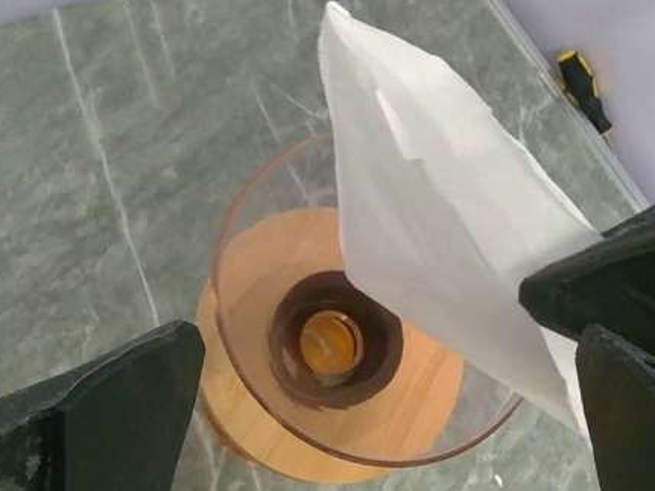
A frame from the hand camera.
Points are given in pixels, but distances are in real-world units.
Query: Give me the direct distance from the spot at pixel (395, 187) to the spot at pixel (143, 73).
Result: about 332 mm
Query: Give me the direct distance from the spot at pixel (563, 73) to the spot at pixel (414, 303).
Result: about 469 mm
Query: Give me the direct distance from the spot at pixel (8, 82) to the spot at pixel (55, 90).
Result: about 26 mm
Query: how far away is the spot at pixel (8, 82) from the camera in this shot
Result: about 428 mm
